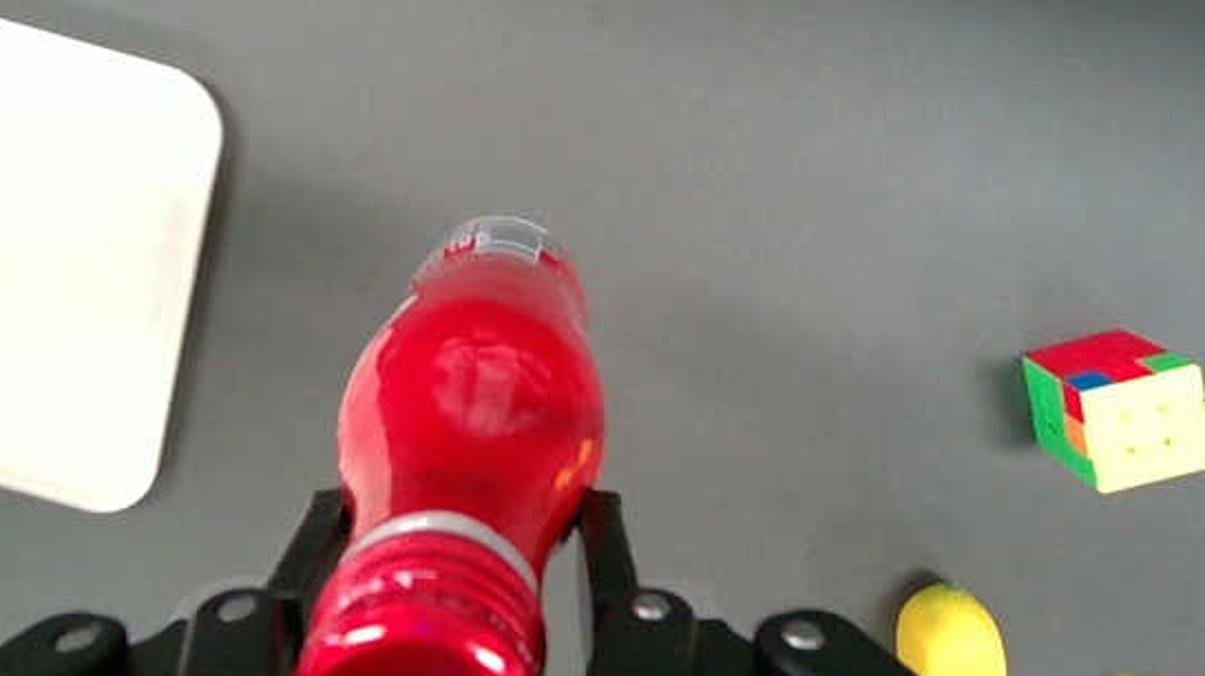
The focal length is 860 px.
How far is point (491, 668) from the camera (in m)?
0.094
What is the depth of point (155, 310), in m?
0.479
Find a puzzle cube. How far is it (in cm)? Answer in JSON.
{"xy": [1113, 409], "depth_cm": 41.9}
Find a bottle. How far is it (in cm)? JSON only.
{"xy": [465, 453], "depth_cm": 12.8}
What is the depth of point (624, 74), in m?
0.444
